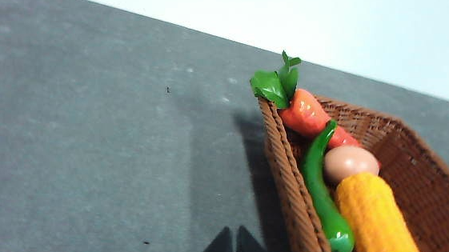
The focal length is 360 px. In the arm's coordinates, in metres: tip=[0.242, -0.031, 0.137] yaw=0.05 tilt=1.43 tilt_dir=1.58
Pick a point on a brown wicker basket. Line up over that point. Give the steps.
Brown wicker basket: pixel (293, 197)
Going straight down, the gripper lands: below the image
Error right in the image ≈ 0.060 m
Error up in the image ≈ 0.117 m
Image right, in the arm's axes = (cos(yaw), sin(yaw)) = (cos(0.05), sin(0.05)) = (0.999, 0.050)
Image up, in the arm's axes = (-sin(yaw), cos(yaw)) = (-0.050, 0.999)
Move = error right × image right + error up × image up = 0.060 × (0.999, 0.050) + 0.117 × (-0.050, 0.999) = (0.054, 0.120) m
New position = tip + move = (0.242, -0.031) + (0.054, 0.120) = (0.296, 0.089) m
Distance to move = √(0.054² + 0.120²) = 0.132 m
Lined up before the move (within 0.02 m)? 0.132 ≥ 0.02, so no
